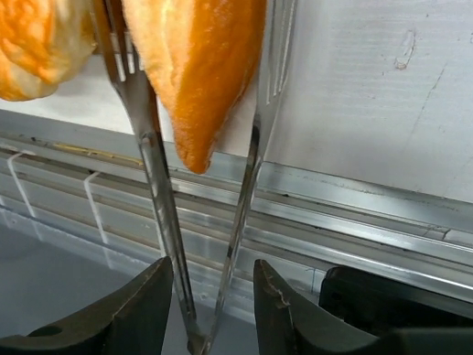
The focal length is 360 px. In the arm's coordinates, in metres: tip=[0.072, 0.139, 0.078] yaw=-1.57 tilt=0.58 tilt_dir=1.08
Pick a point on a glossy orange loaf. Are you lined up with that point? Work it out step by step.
Glossy orange loaf: pixel (199, 46)
Spot straight below the gripper: (287, 182)
Error right in the picture ≈ -0.016 m
Error up in the picture ≈ 0.079 m
Picture right, in the arm's axes = (cos(yaw), sin(yaw)) = (cos(-1.57), sin(-1.57)) = (0.001, -1.000)
Picture up, in the arm's axes = (-sin(yaw), cos(yaw)) = (1.000, 0.001)
Move = error right × picture right + error up × picture up = -0.016 × (0.001, -1.000) + 0.079 × (1.000, 0.001) = (0.079, 0.016) m
Goal = tip + move = (0.072, 0.139) + (0.079, 0.016) = (0.151, 0.155) m
Distance to move = √(0.079² + 0.016²) = 0.081 m
Lined up (within 0.02 m)? 0.081 ≥ 0.02, so no
